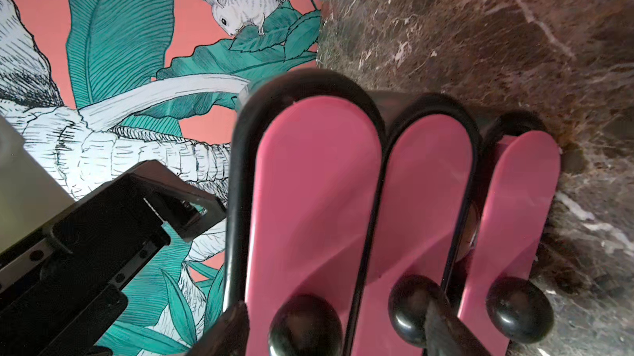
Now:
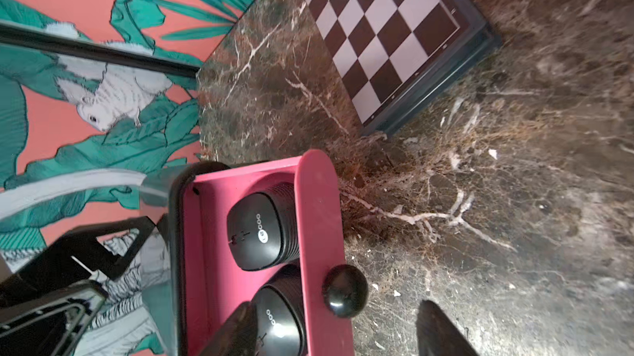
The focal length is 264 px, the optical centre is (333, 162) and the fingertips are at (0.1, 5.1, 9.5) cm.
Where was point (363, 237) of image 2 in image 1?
[544, 264]
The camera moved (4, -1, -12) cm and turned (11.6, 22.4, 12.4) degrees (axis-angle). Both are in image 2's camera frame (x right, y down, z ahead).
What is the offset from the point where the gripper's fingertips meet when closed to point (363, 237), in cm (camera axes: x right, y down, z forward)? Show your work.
Match in image 1: (544, 264)
Lens distortion: small
Without the rotation = (544, 264) rotated by (-11.6, -22.4, -12.4) degrees = (438, 269)
Shift in x = 438 - 363 = 75 px
Pixels from centre = 438 - 333 = 105 px
Depth = (focal length · move right - pixels from centre · move ahead) / shift = (264 · 4 - 105 · (-12)) / 75 = (1056 - (-1260)) / 75 = 2316 / 75 = 30.9 cm
Right of the camera ≈ 3.5 cm
Down from the camera ≈ 8.2 cm
Offset = (right, down, depth) - fingertips = (3.5, 8.2, 30.9) - (0.1, 5.1, 9.5) = (3.4, 3.1, 21.4) cm
Between the fingers? no
